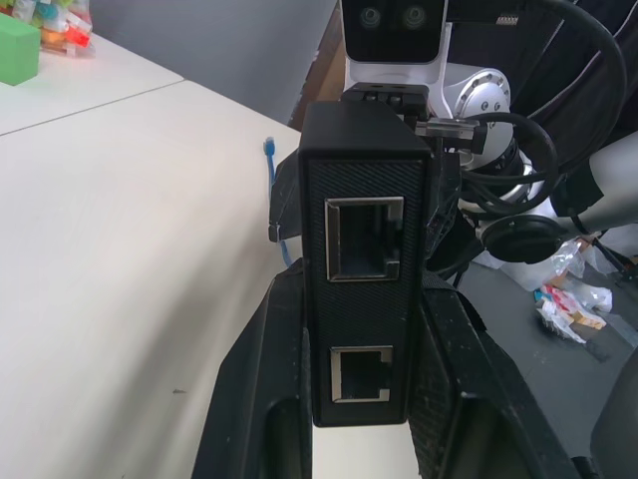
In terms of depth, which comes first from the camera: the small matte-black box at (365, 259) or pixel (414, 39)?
The small matte-black box at (365, 259) is closest.

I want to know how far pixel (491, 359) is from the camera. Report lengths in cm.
The depth is 6.3 cm.

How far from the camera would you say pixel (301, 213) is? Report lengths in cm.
Close to 7.1 cm.

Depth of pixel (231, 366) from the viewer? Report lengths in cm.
That's 6.6 cm.

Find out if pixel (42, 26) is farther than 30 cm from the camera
yep

